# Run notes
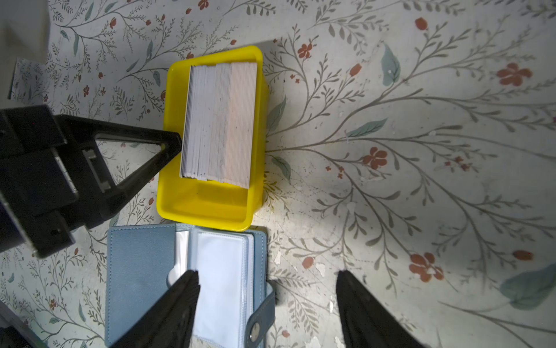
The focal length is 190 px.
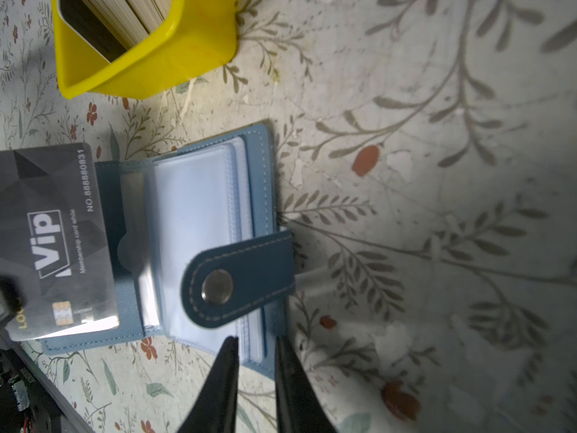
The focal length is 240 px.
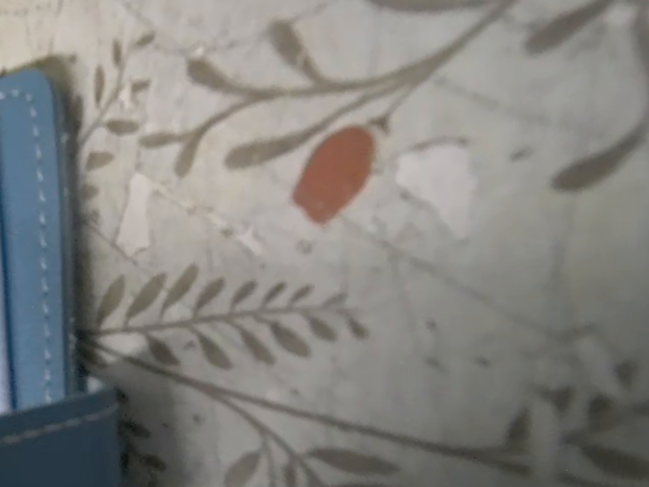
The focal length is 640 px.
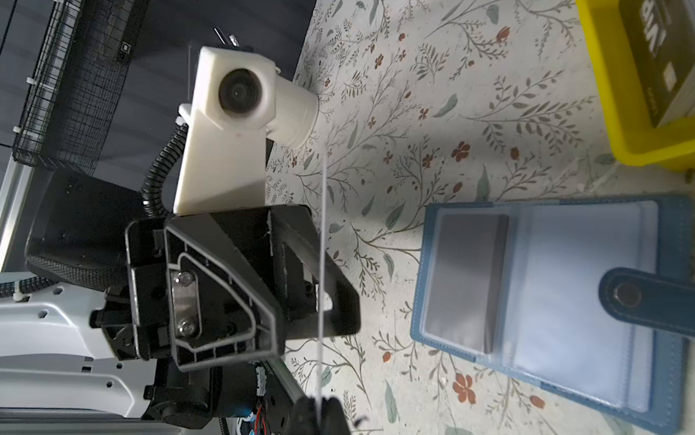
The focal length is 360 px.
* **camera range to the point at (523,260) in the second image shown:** 0.076 meters
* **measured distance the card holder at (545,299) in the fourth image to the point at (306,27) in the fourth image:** 0.705 meters
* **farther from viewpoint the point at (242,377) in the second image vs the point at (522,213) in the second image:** the point at (242,377) in the second image
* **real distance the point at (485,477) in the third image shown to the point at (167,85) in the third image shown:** 0.059 meters
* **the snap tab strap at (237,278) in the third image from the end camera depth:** 0.073 meters
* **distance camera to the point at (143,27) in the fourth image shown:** 0.589 meters
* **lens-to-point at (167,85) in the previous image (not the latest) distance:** 0.088 meters
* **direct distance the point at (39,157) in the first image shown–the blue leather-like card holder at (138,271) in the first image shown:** 0.125 meters
